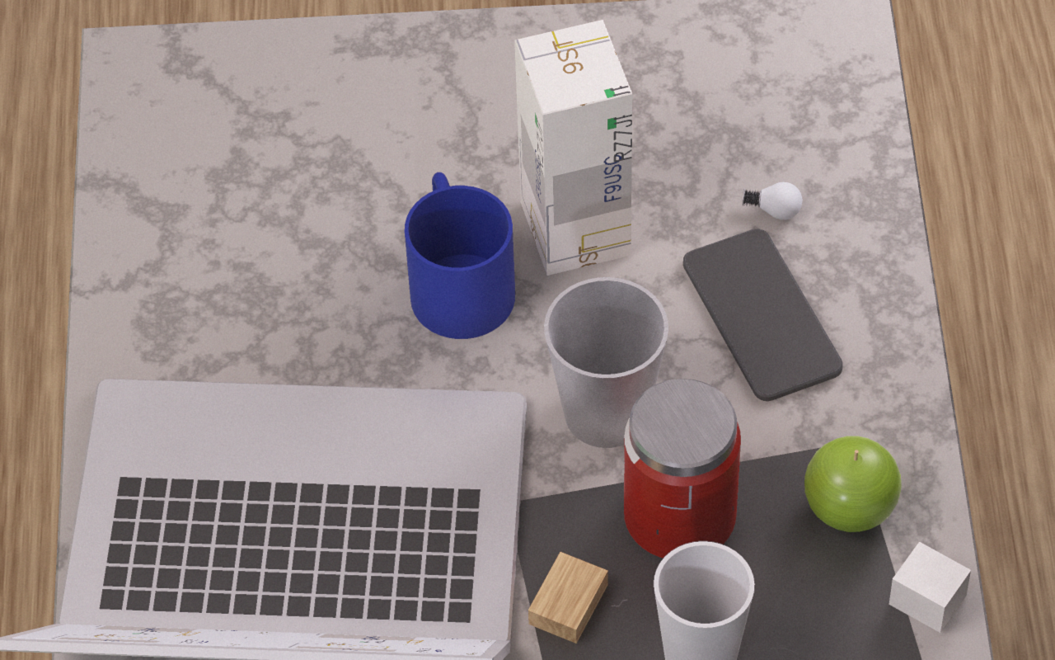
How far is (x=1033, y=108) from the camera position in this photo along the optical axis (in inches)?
139.77

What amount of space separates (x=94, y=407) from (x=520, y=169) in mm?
372

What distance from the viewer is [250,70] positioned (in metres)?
2.512

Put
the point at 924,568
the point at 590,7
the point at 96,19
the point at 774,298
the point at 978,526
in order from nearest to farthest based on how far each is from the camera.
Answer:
1. the point at 924,568
2. the point at 774,298
3. the point at 590,7
4. the point at 978,526
5. the point at 96,19

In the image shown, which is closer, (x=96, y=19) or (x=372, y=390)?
(x=372, y=390)

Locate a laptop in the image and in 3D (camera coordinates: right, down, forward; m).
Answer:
(293, 524), at (-0.169, 0.140, 2.244)

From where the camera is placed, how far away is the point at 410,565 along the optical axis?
222.0 cm

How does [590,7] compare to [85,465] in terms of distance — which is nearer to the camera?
[85,465]

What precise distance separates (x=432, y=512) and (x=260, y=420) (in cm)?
15.2

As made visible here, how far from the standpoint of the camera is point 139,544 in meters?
2.235

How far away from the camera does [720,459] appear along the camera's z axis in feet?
7.030

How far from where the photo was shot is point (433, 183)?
236.6 cm

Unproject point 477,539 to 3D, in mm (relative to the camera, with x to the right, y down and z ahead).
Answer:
(-36, 150, 2233)

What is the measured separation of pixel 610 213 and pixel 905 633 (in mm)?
393

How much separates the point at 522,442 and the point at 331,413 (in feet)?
0.471

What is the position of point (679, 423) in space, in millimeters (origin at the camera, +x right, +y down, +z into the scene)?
(105, 65, 2153)

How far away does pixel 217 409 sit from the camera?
2304mm

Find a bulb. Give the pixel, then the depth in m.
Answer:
(776, 200), 2.391 m

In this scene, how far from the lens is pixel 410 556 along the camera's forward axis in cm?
222.5
